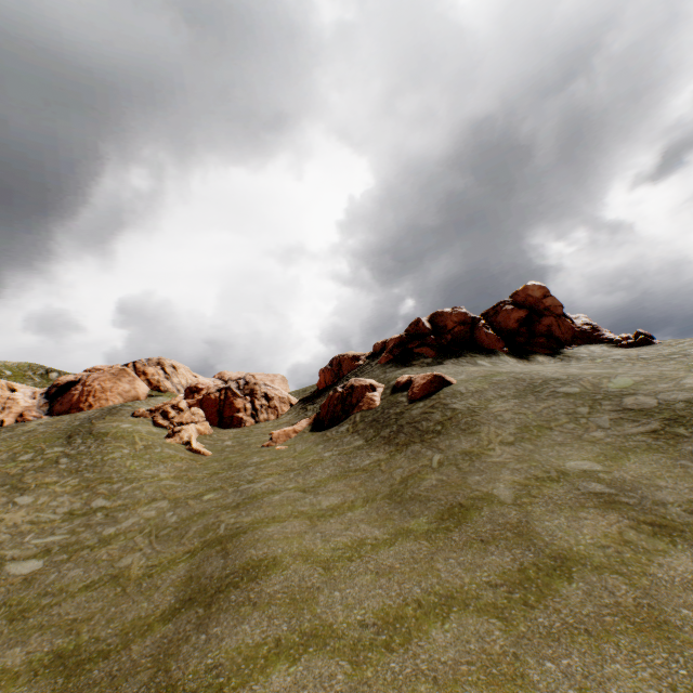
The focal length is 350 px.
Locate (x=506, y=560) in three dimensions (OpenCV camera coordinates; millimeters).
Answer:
(3929, 5261, 8523)

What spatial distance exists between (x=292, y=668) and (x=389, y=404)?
58.7 ft

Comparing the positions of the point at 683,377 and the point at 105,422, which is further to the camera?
the point at 105,422

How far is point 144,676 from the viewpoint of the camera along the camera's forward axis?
7.05 meters

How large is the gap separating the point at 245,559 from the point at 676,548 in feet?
35.8

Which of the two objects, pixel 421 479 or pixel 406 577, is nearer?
pixel 406 577

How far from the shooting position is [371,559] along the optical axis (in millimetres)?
9398

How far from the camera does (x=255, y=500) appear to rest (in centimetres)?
1498

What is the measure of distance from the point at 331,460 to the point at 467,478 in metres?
8.05

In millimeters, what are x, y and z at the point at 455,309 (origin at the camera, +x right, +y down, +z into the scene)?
(10344, -3551, 32938)

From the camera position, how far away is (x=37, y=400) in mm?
38844

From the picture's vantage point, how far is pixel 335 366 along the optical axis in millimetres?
41219

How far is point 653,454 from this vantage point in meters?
12.1

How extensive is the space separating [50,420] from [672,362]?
5187cm

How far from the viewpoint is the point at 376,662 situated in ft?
20.2

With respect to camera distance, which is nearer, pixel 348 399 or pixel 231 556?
pixel 231 556

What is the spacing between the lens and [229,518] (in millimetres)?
13844

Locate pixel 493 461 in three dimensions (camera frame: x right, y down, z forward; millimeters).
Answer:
(5776, 4540, 13641)

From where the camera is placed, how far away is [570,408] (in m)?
16.7

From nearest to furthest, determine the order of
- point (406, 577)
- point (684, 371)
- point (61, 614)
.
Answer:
point (406, 577) < point (61, 614) < point (684, 371)

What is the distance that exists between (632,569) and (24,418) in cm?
4791

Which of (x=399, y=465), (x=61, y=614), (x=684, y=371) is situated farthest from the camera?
(x=684, y=371)

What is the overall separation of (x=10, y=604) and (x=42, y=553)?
3083 millimetres
